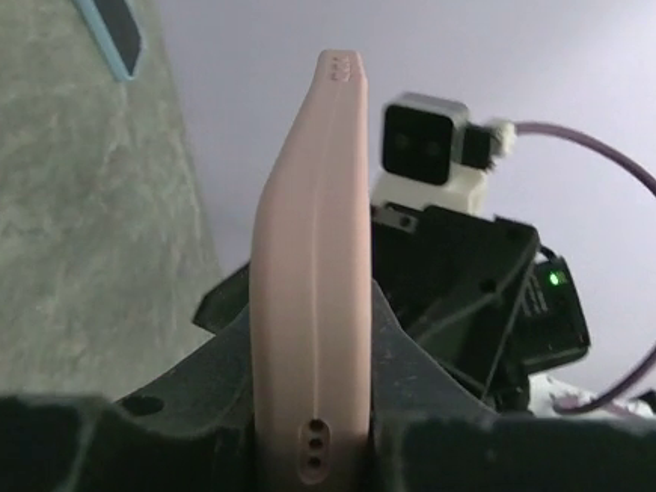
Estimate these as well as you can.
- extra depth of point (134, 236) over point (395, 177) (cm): 22
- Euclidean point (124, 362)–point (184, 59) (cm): 40
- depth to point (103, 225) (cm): 51
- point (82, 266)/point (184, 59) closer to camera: point (82, 266)
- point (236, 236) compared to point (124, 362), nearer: point (124, 362)
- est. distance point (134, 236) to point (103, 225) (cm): 6
